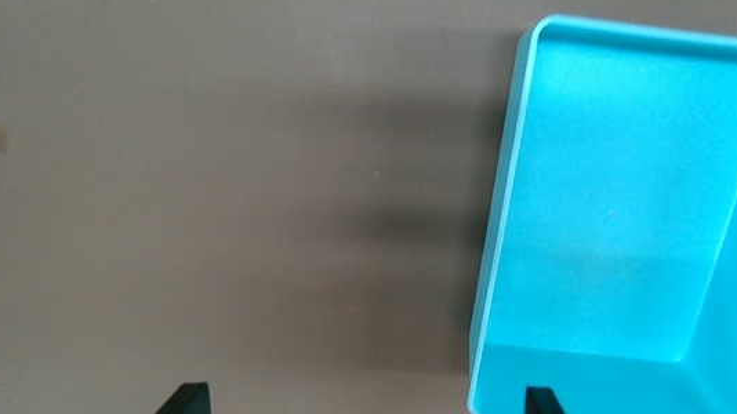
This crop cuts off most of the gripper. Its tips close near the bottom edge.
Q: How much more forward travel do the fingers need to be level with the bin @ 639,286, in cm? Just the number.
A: 34.0
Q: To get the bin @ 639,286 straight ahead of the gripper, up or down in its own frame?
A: down
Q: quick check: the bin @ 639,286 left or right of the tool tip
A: right
